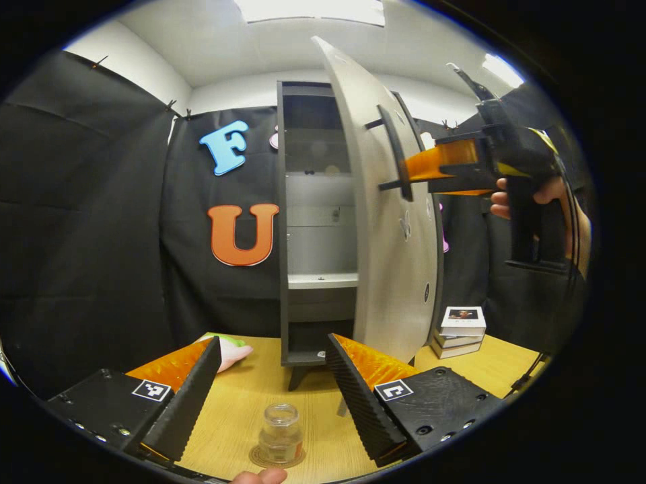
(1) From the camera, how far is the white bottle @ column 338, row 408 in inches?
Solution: I can't tell, because I don't see any white bottle.
(2) Give a pixel on the cabinet, and its distance along the optical axis in inches.
Solution: column 315, row 222, 27.8 in
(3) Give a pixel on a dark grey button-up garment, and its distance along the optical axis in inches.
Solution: I can't spot any dark grey button-up garment.
(4) Give the pixel coordinates of the table.
Solution: column 240, row 397
